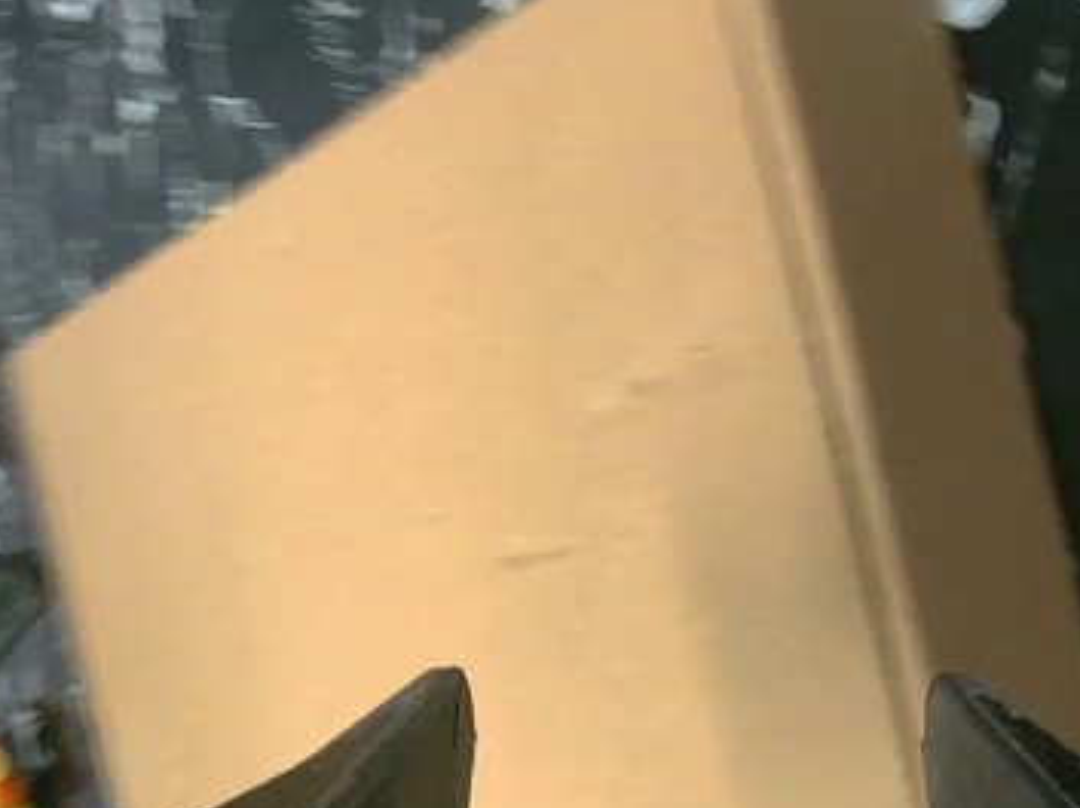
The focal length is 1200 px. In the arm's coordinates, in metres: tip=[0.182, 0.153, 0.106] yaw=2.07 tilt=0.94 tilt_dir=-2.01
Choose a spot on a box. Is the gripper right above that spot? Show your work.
Box: pixel (592, 387)
Where the gripper would land: (847, 647)
Offset right in the picture ≈ -0.047 m
Offset up in the picture ≈ 0.037 m
Picture right, in the arm's axes = (cos(yaw), sin(yaw)) = (cos(2.07), sin(2.07)) = (-0.479, 0.878)
Picture up, in the arm's axes = (-sin(yaw), cos(yaw)) = (-0.878, -0.479)
Move = offset right × picture right + offset up × picture up = -0.047 × (-0.479, 0.878) + 0.037 × (-0.878, -0.479) = (-0.010, -0.059) m
New position = tip + move = (0.182, 0.153) + (-0.010, -0.059) = (0.172, 0.094) m
Length of the move = √((-0.010)² + (-0.059)²) = 0.060 m
Lined up (within 0.02 m)? 0.060 ≥ 0.02, so no
